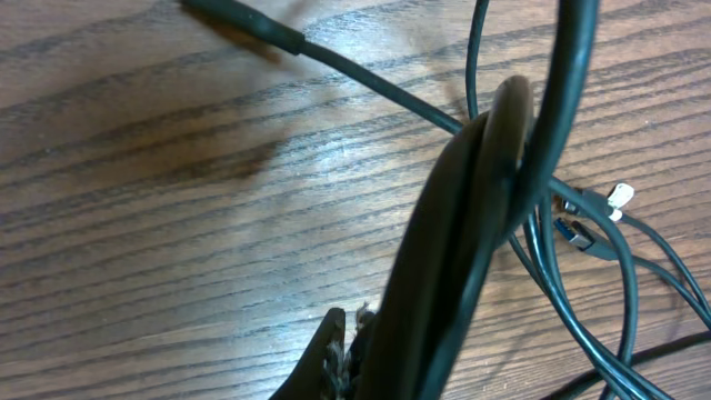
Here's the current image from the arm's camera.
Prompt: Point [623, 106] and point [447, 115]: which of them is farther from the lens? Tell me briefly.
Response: Of point [623, 106] and point [447, 115], the more distant from the viewpoint is point [623, 106].

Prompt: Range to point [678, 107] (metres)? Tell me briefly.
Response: The depth of point [678, 107] is 0.172 m.

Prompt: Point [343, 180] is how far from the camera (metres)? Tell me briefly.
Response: From where the picture was taken, point [343, 180] is about 0.135 m away.

